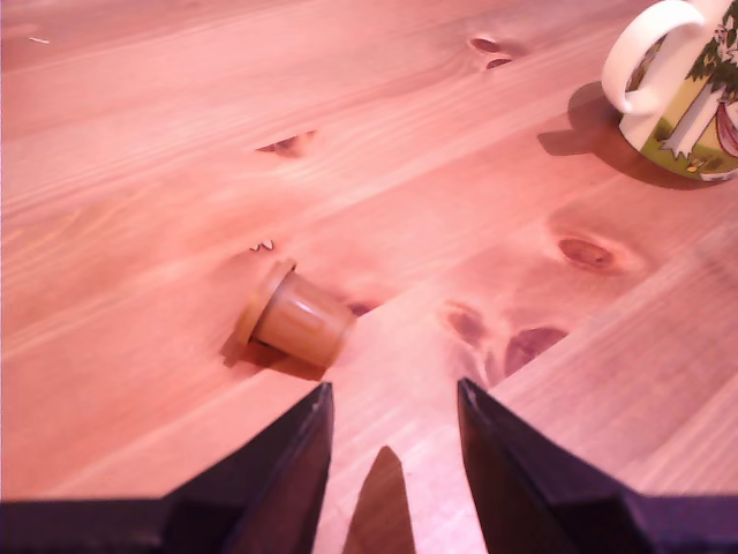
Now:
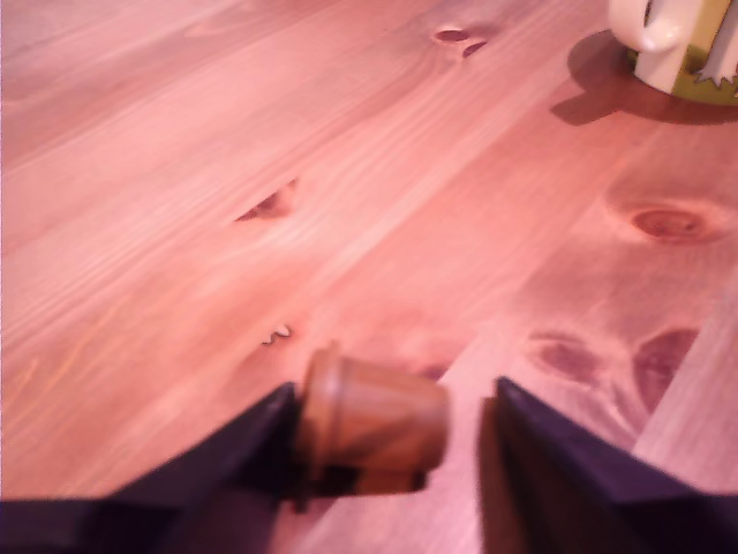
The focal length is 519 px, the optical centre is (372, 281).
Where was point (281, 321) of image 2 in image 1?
[269, 237]
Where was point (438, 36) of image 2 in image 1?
[474, 42]
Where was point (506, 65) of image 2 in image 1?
[519, 86]
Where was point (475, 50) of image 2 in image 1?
[499, 64]
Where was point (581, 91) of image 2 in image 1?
[569, 128]
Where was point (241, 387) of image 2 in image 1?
[225, 274]
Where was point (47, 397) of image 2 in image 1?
[83, 239]
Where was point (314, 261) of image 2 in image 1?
[307, 199]
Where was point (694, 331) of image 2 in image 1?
[564, 333]
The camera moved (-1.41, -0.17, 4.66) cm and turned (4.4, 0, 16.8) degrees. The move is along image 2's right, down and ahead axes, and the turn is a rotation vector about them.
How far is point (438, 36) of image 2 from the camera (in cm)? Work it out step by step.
Same point in image 1: (474, 42)
Lens distortion: small
Without the rotation = (474, 42) rotated by (-4.4, 0, -16.8) degrees = (405, 70)
Shift in y = 70 - 36 = 34 px
Pixels from centre = 70 - 281 = -211 px
Depth = (focal length · move down - pixels from centre · move ahead) / shift = (519 · (-0.17) - (-211) · 4.66) / 34 = (-88.23 - (-983.26)) / 34 = 895.03 / 34 = 26.3 cm
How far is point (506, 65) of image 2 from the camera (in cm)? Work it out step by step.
Same point in image 1: (519, 86)
Lens distortion: small
Without the rotation = (519, 86) rotated by (-4.4, 0, -16.8) degrees = (460, 97)
Shift in x = 460 - 506 = -46 px
Pixels from centre = 460 - 372 = 88 px
Depth = (focal length · move right - pixels from centre · move ahead) / shift = (519 · (-1.41) - 88 · 4.66) / (-46) = (-731.79 - 410.08) / (-46) = -1141.87 / (-46) = 24.8 cm
